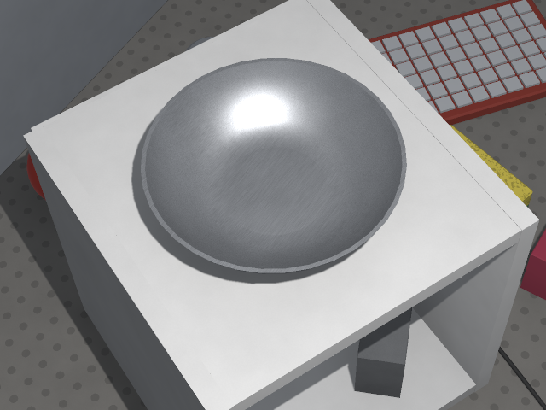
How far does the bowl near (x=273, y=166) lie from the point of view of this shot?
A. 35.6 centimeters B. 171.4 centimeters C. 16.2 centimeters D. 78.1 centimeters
D. 78.1 centimeters
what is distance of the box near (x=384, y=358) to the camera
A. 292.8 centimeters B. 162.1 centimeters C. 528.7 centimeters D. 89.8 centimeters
D. 89.8 centimeters
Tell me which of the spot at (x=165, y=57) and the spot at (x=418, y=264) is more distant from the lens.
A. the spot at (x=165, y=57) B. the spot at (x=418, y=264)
A. the spot at (x=165, y=57)
